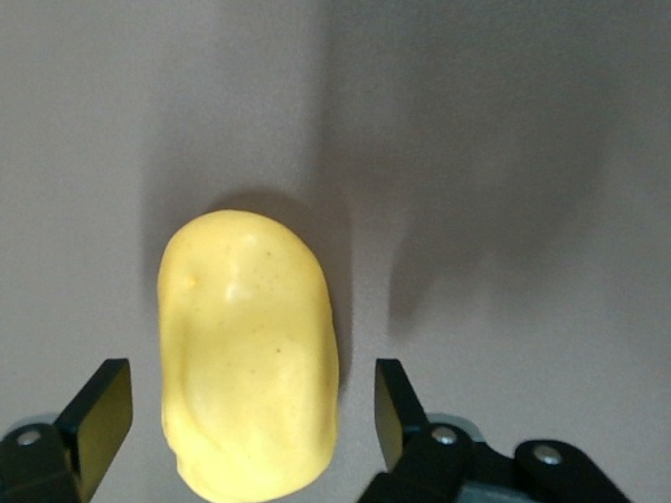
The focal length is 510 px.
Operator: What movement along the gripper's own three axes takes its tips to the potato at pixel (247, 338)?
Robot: left 0.1 in, up 0.9 in, back 0.2 in
